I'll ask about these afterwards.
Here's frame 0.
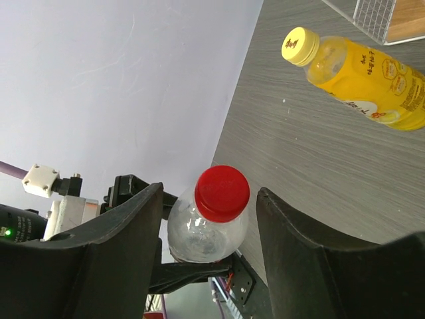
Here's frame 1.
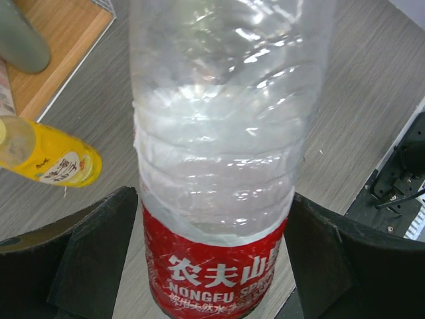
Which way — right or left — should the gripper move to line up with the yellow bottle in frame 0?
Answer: right
